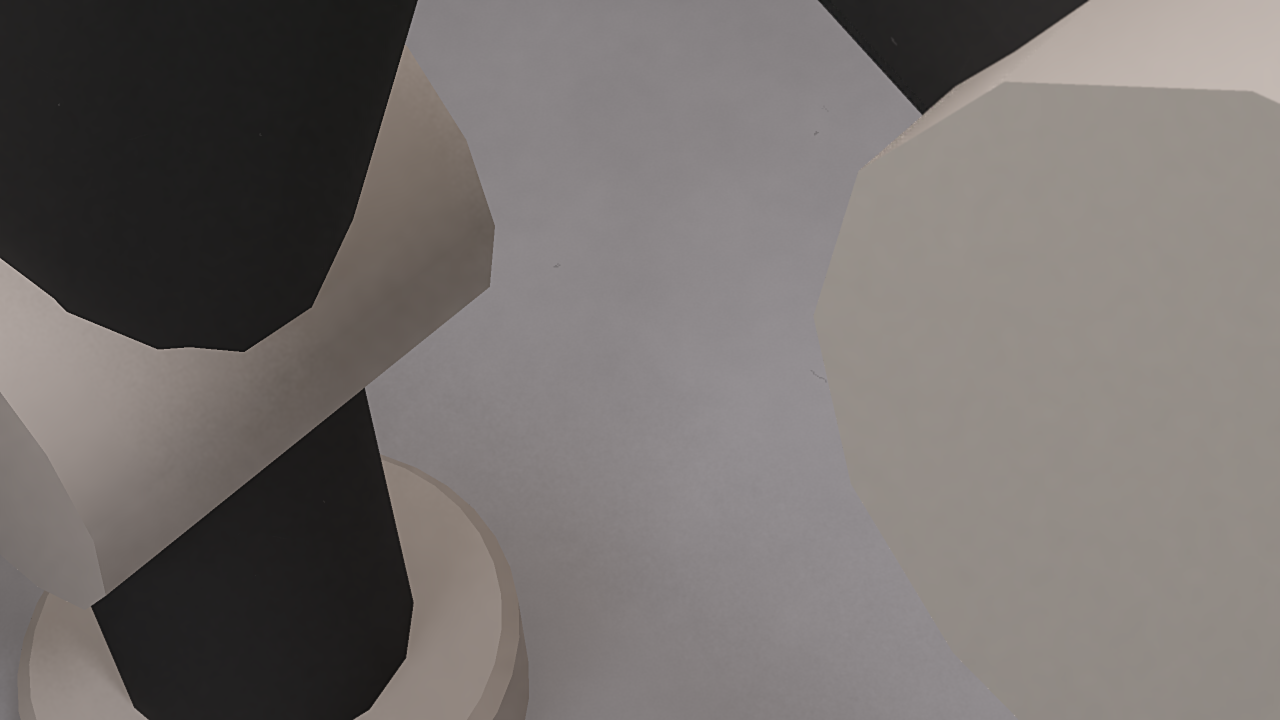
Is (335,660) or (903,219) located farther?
(335,660)

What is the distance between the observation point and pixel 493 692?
1.674ft

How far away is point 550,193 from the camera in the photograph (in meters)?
0.674

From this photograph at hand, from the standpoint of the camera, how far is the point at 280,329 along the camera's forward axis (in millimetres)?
395

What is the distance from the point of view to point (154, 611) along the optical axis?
18.02 inches

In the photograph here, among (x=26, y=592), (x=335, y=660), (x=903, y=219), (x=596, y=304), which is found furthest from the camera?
(x=596, y=304)

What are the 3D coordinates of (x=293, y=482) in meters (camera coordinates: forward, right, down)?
(0.438, -0.072, 0.026)

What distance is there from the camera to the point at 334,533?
18.09 inches

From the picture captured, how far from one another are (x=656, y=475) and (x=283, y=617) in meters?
0.157

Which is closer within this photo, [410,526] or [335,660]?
[335,660]

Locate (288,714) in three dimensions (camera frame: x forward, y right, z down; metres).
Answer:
(0.489, -0.082, 0.082)

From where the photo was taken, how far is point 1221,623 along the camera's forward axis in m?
0.178

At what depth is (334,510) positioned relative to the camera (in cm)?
45.6

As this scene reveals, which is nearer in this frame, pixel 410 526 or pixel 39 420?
pixel 39 420

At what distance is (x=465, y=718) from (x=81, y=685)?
0.315 feet

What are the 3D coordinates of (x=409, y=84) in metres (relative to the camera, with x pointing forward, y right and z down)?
(0.408, -0.045, -0.054)

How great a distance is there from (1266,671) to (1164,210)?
47 millimetres

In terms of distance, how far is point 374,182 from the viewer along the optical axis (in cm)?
40.3

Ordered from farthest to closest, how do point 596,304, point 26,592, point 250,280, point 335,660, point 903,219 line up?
point 596,304, point 26,592, point 335,660, point 250,280, point 903,219

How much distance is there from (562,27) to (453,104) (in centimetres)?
5.2

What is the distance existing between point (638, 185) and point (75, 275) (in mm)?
334

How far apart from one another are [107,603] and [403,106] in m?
0.139

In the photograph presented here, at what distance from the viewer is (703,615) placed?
0.562 meters
